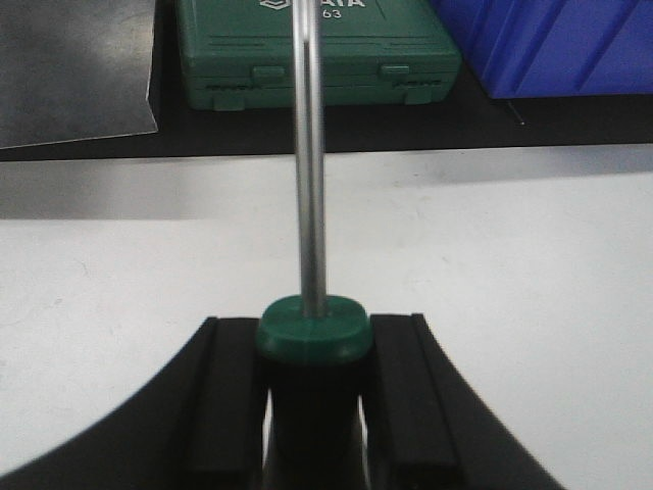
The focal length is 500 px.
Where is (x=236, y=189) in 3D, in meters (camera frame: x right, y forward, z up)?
(-0.092, 0.593, 0.040)

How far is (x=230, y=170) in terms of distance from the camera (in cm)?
61.1

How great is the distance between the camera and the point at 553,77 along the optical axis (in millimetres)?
683

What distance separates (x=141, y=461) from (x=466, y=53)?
2.527 feet

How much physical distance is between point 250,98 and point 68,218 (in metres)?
0.244

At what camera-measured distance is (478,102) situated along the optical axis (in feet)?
2.298

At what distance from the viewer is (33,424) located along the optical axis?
15.96 inches

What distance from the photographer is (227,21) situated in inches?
23.93

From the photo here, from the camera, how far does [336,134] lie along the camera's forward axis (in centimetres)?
65.2

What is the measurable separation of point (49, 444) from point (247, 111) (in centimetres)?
40.9

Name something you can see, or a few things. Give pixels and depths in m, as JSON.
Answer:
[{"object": "grey metal tray", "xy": [71, 71], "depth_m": 0.575}]

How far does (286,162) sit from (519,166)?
314 mm

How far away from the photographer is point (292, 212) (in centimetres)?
58.0

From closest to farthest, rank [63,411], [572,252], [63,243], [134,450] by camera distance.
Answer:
[134,450], [63,411], [63,243], [572,252]

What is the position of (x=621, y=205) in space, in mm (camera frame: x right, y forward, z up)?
(397, 656, 22)

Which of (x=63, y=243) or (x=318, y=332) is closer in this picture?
(x=318, y=332)

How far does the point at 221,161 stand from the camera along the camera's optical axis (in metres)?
0.619
